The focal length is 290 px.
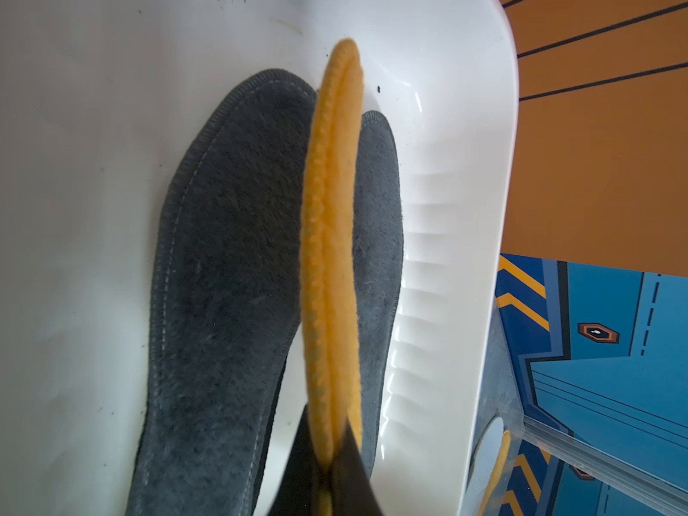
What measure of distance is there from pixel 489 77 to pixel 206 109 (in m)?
0.175

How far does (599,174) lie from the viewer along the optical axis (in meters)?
0.285

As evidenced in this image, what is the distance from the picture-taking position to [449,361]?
0.232 meters

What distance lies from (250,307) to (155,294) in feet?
0.132

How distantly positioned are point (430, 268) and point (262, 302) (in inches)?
5.84

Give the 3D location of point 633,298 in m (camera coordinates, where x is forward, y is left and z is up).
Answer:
(0.362, -0.336, -0.044)

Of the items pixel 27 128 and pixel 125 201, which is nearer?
pixel 27 128

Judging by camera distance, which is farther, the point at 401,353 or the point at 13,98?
the point at 401,353

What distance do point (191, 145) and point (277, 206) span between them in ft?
0.144

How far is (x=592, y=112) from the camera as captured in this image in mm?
254

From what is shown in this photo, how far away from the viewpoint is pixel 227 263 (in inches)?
4.99

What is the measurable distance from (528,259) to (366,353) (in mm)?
317

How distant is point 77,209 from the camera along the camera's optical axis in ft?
0.326

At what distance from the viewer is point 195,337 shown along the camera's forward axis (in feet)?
0.389

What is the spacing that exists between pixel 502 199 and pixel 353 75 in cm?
15.4

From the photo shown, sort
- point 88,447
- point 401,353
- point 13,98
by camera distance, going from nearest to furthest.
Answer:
point 13,98 → point 88,447 → point 401,353

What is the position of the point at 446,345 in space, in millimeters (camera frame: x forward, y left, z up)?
(234, -79, -64)

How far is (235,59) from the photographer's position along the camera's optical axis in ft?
0.434

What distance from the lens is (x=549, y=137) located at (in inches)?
11.26

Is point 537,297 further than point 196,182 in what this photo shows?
Yes

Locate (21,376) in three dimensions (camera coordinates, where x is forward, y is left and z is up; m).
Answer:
(0.095, 0.113, -0.039)

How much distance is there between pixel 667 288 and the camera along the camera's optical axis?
33.0 cm

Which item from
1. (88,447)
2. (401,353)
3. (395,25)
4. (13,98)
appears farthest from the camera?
(401,353)
